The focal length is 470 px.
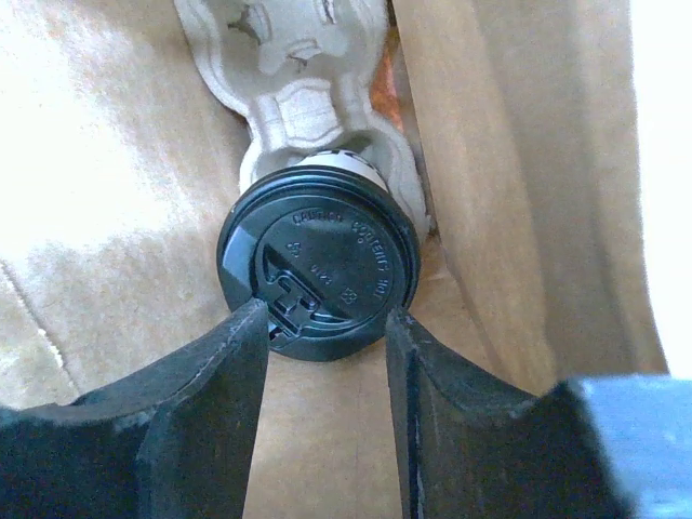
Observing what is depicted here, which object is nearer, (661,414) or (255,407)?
(661,414)

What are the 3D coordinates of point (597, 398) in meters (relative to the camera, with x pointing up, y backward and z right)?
(-0.010, -0.034, 0.018)

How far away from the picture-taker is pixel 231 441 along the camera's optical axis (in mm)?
102

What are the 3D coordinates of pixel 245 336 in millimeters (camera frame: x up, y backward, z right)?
(-19, -115, -25)

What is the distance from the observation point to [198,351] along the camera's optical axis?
0.10m

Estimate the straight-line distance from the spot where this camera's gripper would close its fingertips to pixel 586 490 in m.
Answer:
0.12

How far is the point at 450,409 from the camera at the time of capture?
67 mm

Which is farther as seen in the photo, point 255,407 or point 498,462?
point 255,407

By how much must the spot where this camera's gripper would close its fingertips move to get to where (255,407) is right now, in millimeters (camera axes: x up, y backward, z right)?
(-23, 23, -18)

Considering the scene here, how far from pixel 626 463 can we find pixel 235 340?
8.9cm

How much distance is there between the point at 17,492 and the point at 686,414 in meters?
0.06

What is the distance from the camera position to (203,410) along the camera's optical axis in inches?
3.26

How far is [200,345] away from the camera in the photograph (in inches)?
4.09

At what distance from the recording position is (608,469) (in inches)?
1.21

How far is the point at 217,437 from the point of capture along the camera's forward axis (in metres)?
0.09

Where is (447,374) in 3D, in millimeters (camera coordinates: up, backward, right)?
(-22, -87, 19)

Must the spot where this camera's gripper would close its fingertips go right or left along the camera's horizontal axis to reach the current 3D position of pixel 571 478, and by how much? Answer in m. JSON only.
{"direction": "right", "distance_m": 0.022}

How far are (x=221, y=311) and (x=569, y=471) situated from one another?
24.4cm

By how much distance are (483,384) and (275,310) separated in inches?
4.63

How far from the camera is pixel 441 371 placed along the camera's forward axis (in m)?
0.09

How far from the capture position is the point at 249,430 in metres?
0.12
